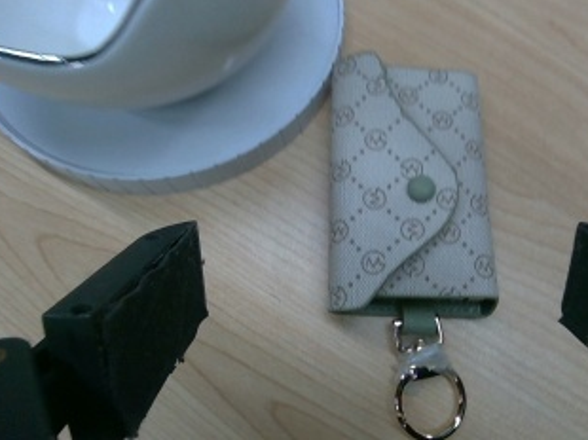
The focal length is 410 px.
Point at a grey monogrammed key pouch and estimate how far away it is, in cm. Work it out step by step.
Pixel: (410, 213)
Edge pixels: (332, 183), (484, 186)
Size in pixels = √((484 - 332)² + (186 - 183)²) = 152 px
Physical size ≈ 6.0 cm
Depth = focal length · physical size / size in pixels = 410 · 6.0 / 152 = 16.2 cm
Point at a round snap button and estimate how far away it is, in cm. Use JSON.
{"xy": [422, 190], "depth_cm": 15.2}
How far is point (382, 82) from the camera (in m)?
0.168
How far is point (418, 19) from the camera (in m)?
0.211
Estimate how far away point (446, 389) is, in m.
0.157
